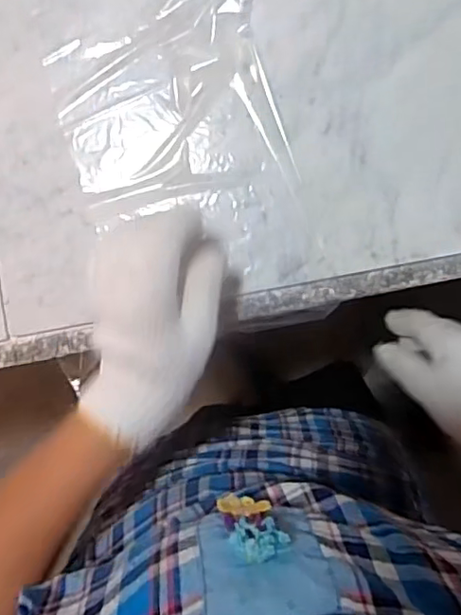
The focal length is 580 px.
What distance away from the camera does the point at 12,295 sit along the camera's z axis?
462 mm

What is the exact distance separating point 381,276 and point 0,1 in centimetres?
38.7

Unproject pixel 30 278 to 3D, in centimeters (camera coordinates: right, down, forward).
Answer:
(-15.8, -2.7, 45.9)

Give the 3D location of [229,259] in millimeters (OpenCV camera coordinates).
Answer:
(-1, -42, 459)

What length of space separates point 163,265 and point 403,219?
211 mm

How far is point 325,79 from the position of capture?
17.71 inches

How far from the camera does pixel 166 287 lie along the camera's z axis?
0.36 meters

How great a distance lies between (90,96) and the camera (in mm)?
447

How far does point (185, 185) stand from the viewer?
0.45 meters

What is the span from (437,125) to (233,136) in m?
0.17

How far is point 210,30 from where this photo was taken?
0.44 metres

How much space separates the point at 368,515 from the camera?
317mm

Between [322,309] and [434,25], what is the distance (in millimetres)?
250

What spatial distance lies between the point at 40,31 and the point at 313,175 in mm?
252

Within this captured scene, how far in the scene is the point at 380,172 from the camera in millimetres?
455

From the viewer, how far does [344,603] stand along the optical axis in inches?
9.44

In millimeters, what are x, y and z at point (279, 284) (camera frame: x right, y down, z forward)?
(39, -22, 464)

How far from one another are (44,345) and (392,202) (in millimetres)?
301

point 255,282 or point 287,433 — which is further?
point 287,433
